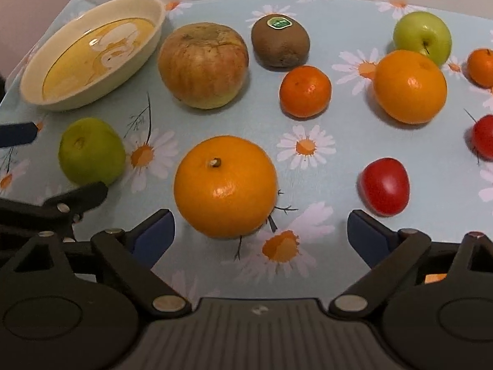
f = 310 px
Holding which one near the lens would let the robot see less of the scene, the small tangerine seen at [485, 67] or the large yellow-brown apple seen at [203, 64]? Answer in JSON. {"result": "the large yellow-brown apple"}
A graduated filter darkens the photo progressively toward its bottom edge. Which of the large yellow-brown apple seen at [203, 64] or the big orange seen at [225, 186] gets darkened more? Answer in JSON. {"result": "the big orange"}
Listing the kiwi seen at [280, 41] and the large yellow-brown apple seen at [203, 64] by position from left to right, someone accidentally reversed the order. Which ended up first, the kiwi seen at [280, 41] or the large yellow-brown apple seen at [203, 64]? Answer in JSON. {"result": "the kiwi"}
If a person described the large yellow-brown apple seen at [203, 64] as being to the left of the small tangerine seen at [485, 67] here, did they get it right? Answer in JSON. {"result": "yes"}
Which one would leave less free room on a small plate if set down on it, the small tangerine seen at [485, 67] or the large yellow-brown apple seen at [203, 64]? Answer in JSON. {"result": "the large yellow-brown apple"}
